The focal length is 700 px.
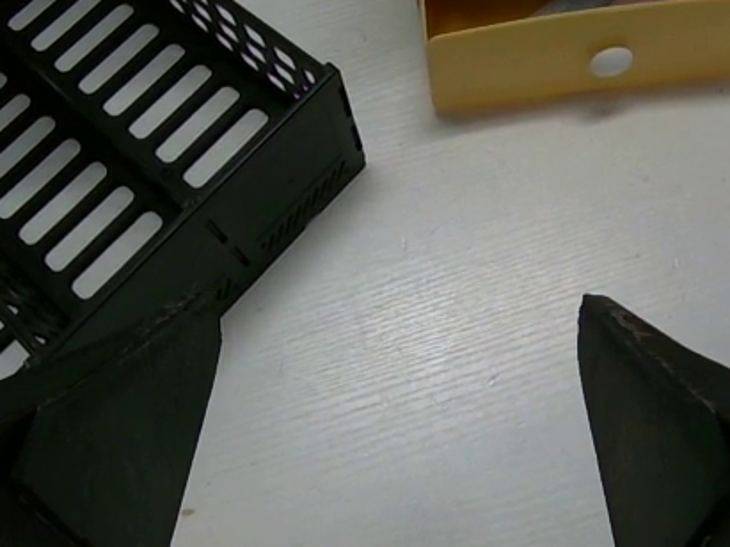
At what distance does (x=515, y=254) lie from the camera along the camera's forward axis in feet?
1.172

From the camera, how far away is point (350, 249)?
370mm

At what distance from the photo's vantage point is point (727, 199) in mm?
350

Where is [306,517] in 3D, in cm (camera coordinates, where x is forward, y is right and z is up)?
(33.5, -2.7, -11.4)

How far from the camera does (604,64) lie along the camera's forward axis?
0.336 metres

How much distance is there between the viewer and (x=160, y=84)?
1.345 feet

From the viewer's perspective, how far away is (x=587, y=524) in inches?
12.45

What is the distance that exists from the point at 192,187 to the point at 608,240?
225mm

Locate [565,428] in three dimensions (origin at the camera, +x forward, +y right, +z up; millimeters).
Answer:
(330, 96, -74)

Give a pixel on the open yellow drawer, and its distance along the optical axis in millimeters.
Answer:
[603, 66], 337 millimeters

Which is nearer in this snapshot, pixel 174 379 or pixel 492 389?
pixel 174 379

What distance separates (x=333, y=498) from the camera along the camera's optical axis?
336 millimetres

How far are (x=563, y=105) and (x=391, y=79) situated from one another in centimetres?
9.9

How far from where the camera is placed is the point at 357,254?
0.369 metres

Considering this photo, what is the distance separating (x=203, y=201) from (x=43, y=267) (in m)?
0.155

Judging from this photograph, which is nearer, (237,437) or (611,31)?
(611,31)

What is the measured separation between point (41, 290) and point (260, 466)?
6.02 inches
